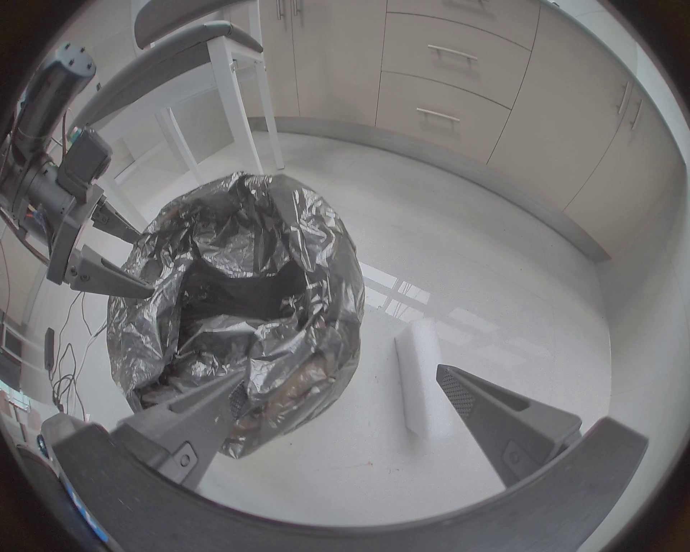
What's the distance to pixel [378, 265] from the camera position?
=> 16.5 inches
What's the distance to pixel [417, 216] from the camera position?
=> 20.0 inches
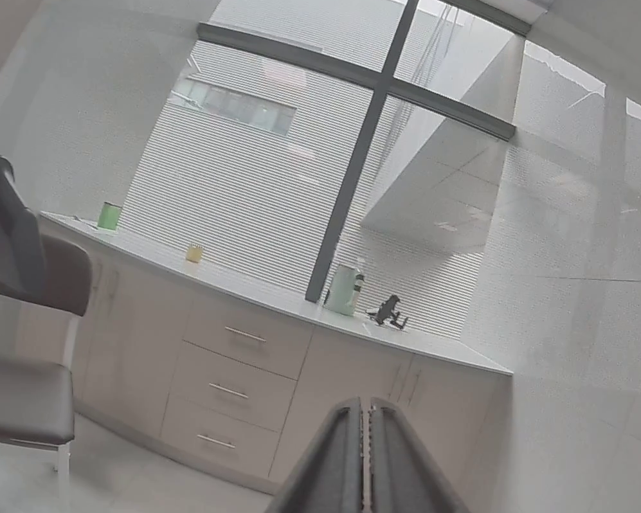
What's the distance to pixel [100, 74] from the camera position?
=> 48.2 inches
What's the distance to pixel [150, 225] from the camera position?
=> 69.6 inches
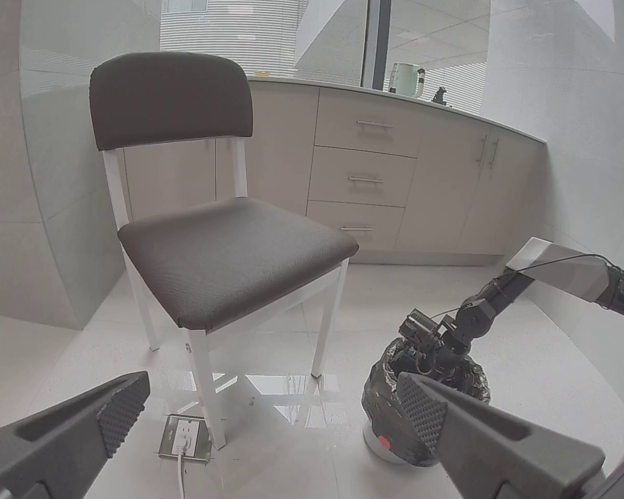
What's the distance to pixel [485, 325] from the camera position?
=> 15.5 inches
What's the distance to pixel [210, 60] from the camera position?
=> 20.2 inches
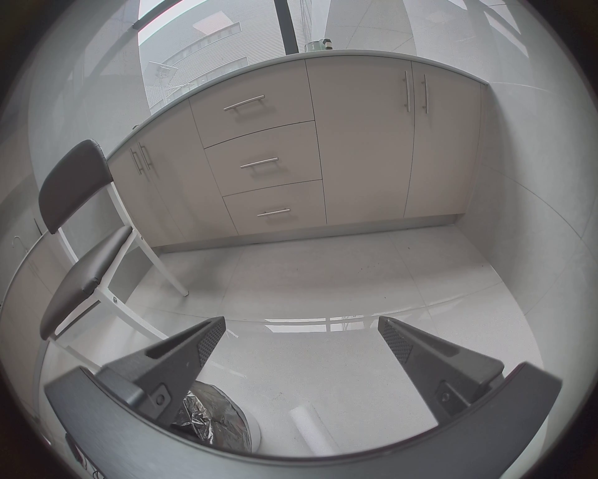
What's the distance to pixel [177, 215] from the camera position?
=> 29.4 inches
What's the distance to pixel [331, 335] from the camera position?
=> 18.1 inches
